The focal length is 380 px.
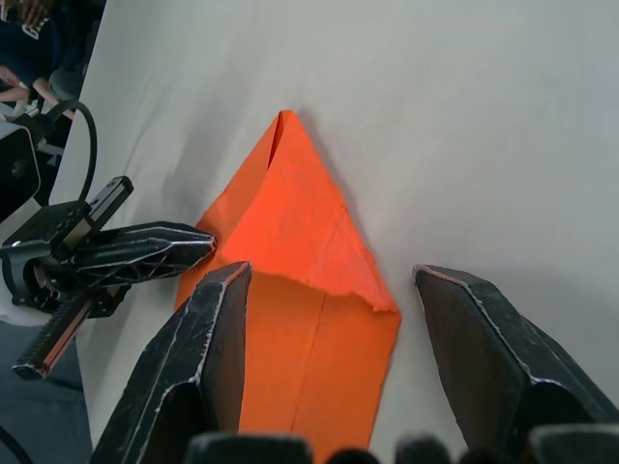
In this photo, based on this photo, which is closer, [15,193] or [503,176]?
[503,176]

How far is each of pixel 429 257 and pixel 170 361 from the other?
0.077 meters

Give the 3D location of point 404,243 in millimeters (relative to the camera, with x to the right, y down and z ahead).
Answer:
(29, 3, 117)

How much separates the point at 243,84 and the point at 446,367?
0.605 ft

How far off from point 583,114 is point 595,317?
47mm

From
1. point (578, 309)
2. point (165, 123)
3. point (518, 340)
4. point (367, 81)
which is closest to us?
point (518, 340)

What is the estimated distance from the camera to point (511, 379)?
0.061 metres

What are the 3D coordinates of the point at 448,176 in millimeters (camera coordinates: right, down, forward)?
(41, -16, 111)

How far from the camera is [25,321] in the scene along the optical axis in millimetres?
208

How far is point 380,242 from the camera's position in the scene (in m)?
0.123

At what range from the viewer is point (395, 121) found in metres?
0.129

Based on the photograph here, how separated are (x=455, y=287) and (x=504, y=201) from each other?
3.5 cm

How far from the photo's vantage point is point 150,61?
1.137 ft

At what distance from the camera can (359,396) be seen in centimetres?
12.0

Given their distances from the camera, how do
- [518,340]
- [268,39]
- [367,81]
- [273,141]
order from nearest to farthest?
1. [518,340]
2. [367,81]
3. [273,141]
4. [268,39]

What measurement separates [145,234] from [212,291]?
0.138m

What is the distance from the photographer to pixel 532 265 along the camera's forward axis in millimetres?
92

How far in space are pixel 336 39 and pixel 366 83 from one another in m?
0.032

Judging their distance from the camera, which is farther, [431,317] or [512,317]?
[431,317]

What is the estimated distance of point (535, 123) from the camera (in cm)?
9.7

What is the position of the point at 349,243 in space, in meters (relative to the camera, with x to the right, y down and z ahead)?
(0.013, 0.004, 0.128)

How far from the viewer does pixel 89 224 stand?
0.699 ft

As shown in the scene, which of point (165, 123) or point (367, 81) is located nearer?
point (367, 81)
